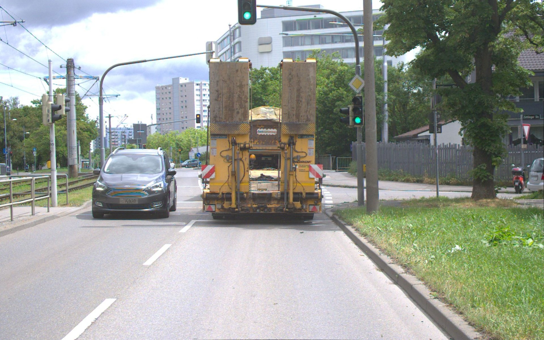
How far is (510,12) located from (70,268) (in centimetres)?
1500

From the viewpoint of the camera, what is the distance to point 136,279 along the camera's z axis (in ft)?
38.9

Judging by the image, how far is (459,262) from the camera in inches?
438

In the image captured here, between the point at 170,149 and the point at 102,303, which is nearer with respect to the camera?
the point at 102,303

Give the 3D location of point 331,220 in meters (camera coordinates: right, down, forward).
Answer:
(1.41, 1.23, 22.16)

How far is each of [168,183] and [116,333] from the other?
14773mm

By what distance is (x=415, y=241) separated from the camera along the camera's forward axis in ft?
47.5

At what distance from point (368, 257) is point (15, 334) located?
7.25m

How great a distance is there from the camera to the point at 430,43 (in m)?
24.5

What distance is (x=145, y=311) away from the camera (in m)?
9.46

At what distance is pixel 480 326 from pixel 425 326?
105cm

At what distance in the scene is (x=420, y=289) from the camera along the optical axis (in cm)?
1030

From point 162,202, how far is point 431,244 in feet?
34.2

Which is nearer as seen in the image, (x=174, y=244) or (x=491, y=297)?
(x=491, y=297)

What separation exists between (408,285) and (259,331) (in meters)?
2.95

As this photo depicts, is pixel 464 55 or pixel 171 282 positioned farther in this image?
pixel 464 55

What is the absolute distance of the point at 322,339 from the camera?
8224 millimetres

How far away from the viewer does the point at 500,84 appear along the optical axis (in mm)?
25160

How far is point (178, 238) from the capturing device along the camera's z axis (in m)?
17.4

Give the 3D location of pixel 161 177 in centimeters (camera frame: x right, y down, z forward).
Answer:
(-259, 25, 2325)

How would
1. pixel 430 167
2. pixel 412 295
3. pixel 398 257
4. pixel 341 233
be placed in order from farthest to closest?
pixel 430 167 → pixel 341 233 → pixel 398 257 → pixel 412 295

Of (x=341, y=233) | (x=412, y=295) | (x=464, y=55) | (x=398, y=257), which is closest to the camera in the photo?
(x=412, y=295)

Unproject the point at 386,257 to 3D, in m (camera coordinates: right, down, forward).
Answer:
(1.60, 1.25, 13.38)
